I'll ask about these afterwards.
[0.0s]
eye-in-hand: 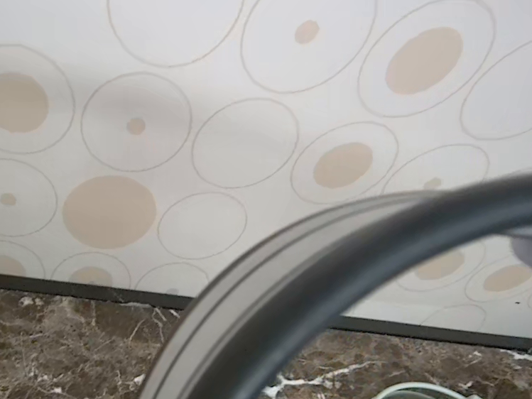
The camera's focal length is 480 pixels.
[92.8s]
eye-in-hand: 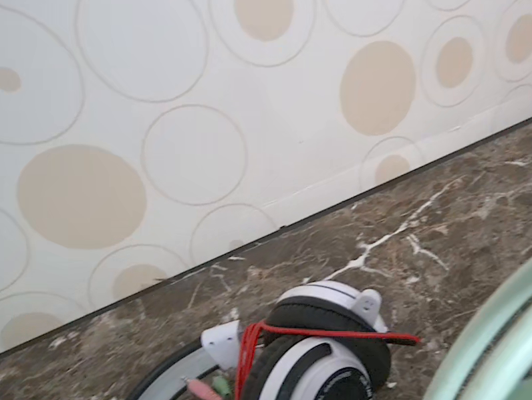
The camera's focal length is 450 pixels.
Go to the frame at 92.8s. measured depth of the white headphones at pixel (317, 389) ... 27.5 cm.
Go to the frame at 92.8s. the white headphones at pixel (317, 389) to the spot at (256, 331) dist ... 9.3 cm.
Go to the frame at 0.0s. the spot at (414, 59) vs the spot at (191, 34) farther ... The spot at (414, 59).
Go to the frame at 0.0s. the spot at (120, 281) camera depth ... 58.5 cm.
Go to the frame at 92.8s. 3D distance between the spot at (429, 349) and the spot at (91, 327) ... 34.7 cm.
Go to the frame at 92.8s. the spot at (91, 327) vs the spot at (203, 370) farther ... The spot at (91, 327).
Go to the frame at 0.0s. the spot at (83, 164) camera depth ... 45.9 cm.
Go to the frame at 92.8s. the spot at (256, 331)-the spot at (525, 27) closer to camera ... The spot at (256, 331).
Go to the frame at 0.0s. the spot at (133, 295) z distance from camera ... 58.1 cm.
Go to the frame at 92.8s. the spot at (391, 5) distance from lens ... 51.6 cm.
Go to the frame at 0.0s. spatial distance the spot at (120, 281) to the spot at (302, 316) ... 55.8 cm.
